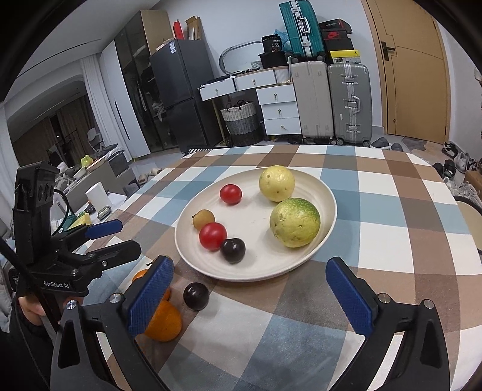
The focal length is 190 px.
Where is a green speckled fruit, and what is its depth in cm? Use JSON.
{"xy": [295, 222], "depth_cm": 16.7}
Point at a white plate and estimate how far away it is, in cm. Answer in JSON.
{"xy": [267, 258], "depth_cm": 19.5}
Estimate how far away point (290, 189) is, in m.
0.244
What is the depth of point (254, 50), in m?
1.904
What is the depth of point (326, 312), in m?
0.133
